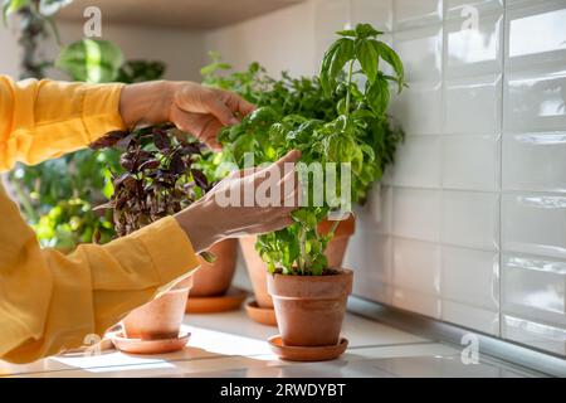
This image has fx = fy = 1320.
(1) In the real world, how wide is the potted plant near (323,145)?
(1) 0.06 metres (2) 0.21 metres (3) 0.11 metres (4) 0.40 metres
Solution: (2)
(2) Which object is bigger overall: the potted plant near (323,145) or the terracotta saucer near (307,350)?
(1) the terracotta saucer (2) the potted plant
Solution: (2)
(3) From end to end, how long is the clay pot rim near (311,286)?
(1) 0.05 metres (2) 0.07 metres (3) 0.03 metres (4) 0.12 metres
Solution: (4)
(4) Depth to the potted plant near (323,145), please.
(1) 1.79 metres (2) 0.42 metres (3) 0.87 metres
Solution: (1)
